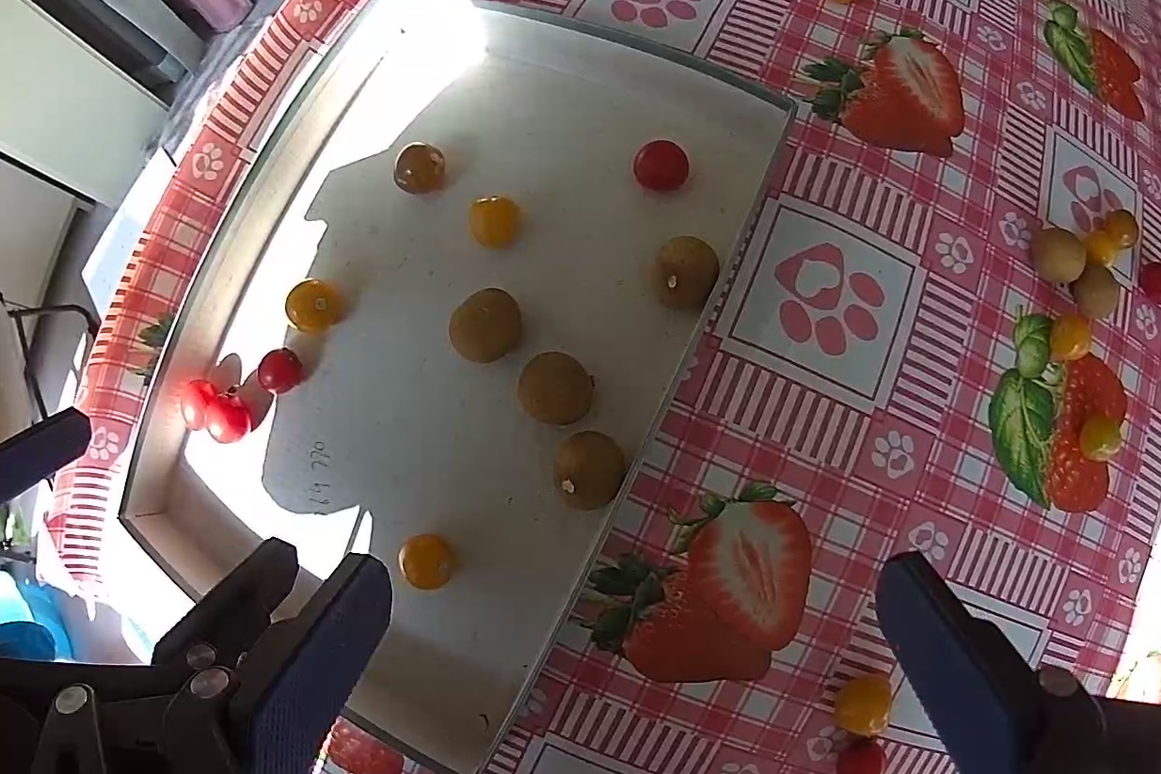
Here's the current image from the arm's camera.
Tell me how wide the brown-green round fruit at (553,382) is.
About 2.7cm
What distance is the yellow fruit at (862,708) from the camera at?
About 19.0cm
